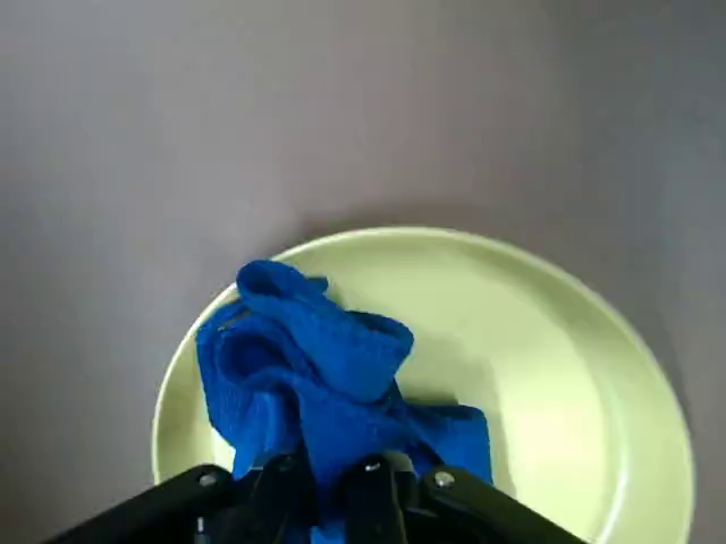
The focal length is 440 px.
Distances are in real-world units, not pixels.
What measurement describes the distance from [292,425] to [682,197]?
0.141 m

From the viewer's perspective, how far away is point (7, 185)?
169 millimetres

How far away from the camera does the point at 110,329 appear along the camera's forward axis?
0.176 meters

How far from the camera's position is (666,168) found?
0.458 ft

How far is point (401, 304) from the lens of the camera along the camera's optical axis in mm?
154

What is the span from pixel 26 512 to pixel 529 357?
23.2 centimetres

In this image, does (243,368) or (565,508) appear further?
(565,508)

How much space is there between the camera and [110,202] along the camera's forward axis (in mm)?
165

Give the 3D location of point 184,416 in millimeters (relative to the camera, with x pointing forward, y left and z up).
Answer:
(166, 68, -54)

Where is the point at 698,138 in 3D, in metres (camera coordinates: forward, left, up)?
(0.137, -0.105, 0.043)

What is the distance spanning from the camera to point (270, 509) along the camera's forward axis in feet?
0.276

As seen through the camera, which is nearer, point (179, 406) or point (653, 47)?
point (653, 47)

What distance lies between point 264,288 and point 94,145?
3.64 inches

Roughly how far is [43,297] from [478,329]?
0.172 m

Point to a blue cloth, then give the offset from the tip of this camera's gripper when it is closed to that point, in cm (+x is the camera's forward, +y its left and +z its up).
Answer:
(318, 373), offset (-3.4, 0.4, 2.7)

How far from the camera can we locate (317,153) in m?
0.152

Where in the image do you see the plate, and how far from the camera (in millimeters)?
[546,373], 154 millimeters

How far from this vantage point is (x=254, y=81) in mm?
150

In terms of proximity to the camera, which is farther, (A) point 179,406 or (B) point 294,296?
(A) point 179,406
